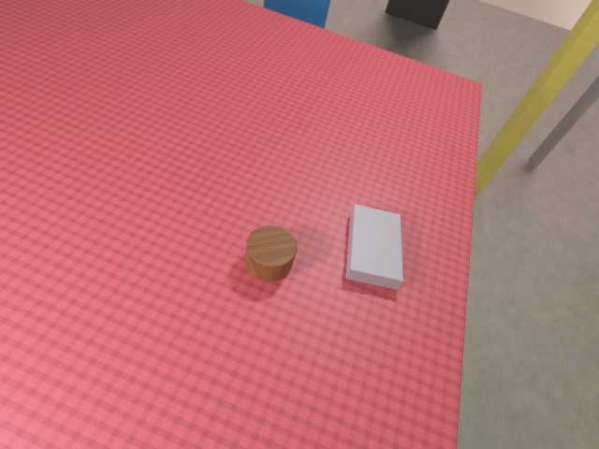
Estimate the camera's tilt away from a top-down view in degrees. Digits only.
40
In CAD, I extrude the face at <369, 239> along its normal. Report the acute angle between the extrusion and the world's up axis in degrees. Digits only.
0
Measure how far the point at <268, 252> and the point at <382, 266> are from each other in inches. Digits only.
6.0
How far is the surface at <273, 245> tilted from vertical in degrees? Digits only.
90
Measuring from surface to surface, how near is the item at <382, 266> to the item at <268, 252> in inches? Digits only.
2.9
